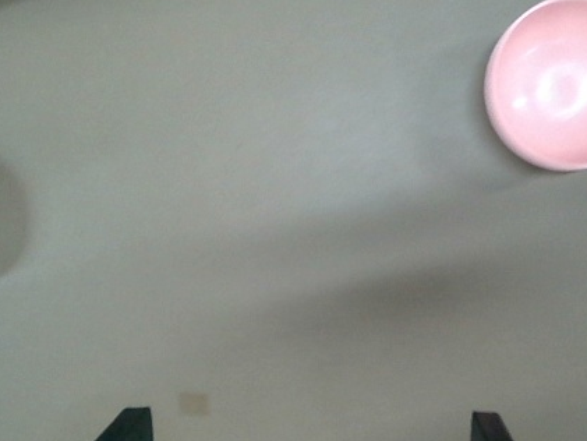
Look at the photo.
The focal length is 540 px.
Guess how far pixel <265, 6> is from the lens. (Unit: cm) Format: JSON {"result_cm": 49.6}
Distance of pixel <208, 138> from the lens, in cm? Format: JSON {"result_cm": 52.0}
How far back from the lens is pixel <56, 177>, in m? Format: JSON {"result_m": 0.552}
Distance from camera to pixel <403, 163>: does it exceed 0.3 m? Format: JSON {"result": true}
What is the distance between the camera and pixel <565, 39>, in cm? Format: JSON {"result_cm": 42.8}
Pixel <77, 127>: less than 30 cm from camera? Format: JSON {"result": false}
